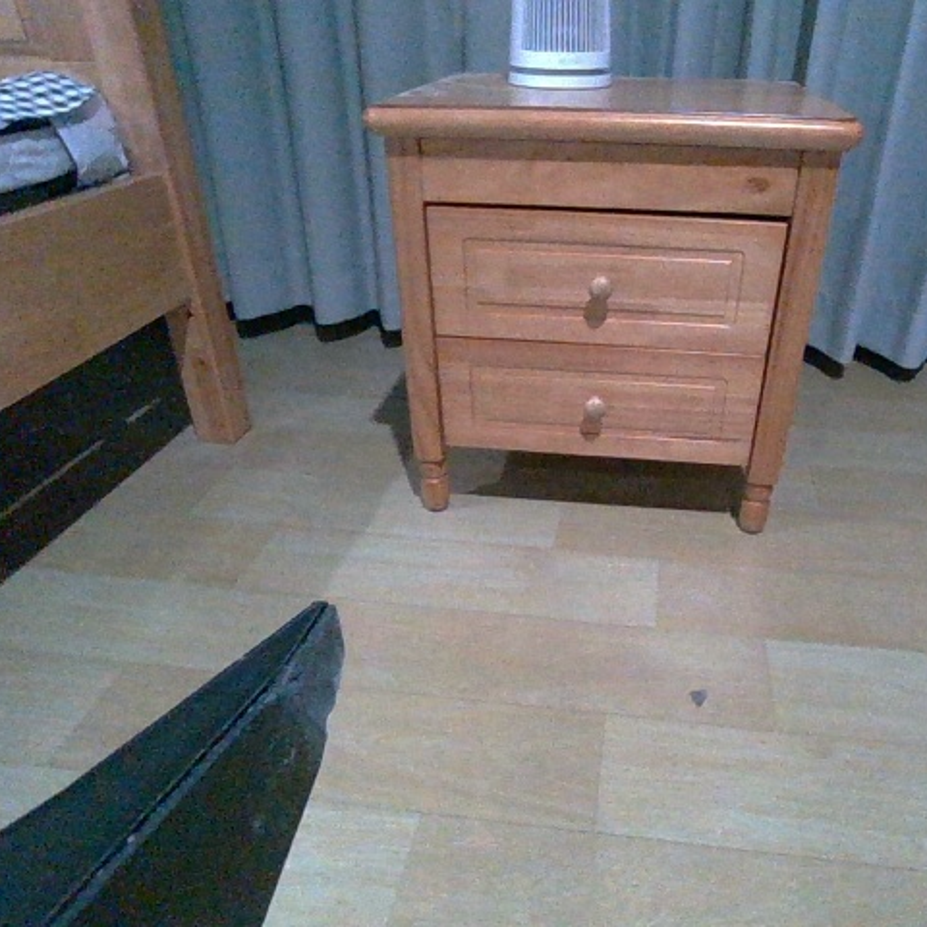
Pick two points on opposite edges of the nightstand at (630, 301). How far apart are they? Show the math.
True size ≈ 42.8 cm
Edges: (401, 289), (810, 311)
Size in the image = √((810 − 401)² + (311 − 289)²) = 410 px
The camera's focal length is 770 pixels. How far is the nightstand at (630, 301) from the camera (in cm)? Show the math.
Depth = focal length × true size / size in the image = 770 × 42.8 / 410 = 80.4 cm
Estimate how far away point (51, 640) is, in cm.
79.9
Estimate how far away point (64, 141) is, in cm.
80.8
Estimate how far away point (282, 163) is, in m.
1.22
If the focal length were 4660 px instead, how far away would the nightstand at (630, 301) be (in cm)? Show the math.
Depth = focal length × true size / size in the image = 4660 × 42.8 / 410 = 486.5 cm
